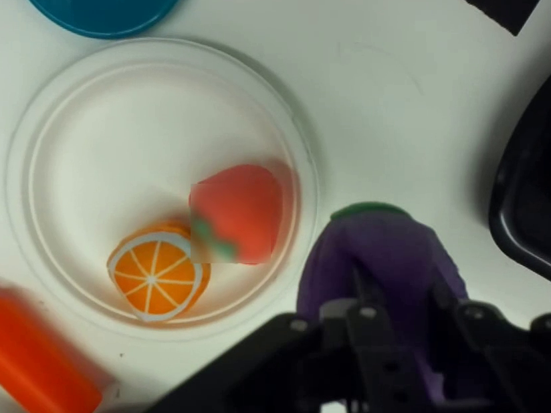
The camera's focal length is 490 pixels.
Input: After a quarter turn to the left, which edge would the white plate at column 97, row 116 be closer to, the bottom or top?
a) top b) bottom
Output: b) bottom
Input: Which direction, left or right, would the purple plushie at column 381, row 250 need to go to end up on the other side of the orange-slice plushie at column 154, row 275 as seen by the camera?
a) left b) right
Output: a) left
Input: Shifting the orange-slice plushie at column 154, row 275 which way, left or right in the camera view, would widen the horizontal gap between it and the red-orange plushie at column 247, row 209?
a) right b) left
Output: b) left
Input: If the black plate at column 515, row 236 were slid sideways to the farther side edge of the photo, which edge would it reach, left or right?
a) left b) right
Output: a) left
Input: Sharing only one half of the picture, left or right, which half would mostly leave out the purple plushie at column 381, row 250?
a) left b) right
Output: a) left
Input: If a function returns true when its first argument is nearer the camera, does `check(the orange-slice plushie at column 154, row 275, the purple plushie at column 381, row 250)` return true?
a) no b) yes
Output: a) no
